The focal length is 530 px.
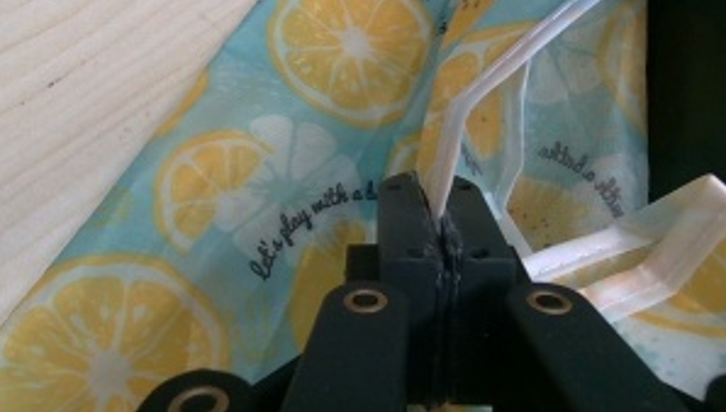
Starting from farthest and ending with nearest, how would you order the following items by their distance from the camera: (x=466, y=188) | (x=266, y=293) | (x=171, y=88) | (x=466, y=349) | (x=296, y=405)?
(x=171, y=88)
(x=266, y=293)
(x=466, y=188)
(x=466, y=349)
(x=296, y=405)

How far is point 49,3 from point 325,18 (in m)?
0.086

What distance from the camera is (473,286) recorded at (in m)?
0.080

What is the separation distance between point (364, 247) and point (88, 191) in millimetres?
94

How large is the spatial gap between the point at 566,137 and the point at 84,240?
13.2 cm

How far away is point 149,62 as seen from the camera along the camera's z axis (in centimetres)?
16.2

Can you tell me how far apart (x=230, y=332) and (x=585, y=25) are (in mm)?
141

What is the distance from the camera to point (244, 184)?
0.143 metres

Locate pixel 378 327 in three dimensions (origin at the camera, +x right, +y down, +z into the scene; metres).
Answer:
(0.002, 0.015, 0.067)

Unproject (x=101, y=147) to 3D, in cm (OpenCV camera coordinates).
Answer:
(-7.5, -1.7, 15.2)

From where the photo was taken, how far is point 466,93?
0.099m

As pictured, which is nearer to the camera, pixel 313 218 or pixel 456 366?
pixel 456 366

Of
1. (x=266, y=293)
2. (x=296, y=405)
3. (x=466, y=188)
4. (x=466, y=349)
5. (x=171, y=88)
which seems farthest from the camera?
(x=171, y=88)

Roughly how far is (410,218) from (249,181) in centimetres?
6.5

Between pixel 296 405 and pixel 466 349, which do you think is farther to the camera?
pixel 466 349

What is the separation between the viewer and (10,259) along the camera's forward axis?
14.1 centimetres

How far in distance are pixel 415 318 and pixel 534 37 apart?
0.056 metres

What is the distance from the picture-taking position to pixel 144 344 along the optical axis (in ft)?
0.420

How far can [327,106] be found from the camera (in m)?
0.153

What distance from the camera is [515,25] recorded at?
0.104 metres

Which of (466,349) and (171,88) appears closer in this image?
(466,349)

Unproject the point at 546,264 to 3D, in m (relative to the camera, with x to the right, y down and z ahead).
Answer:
(0.041, 0.013, 0.118)

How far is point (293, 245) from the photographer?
0.466ft
